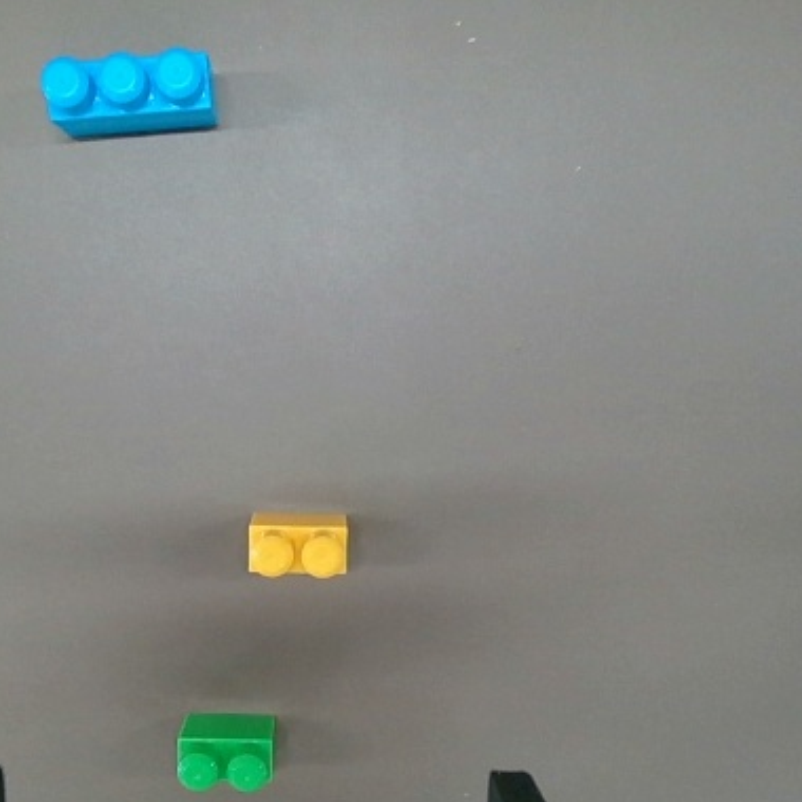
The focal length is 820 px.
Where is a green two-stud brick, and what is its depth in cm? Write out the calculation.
Pixel: (226, 750)
Edges: (178, 753), (275, 753)
Size in pixels = 275 - 178 = 97 px
Real size ≈ 6.3 cm
Distance = focal length · real size / size in pixels = 820 · 6.3 / 97 = 53.3 cm
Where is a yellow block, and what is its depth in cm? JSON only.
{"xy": [300, 547], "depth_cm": 50.9}
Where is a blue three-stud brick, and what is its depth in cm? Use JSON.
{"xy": [125, 93], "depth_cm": 45.6}
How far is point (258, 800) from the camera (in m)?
0.583
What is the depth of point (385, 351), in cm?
52.7
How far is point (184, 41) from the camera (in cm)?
49.3
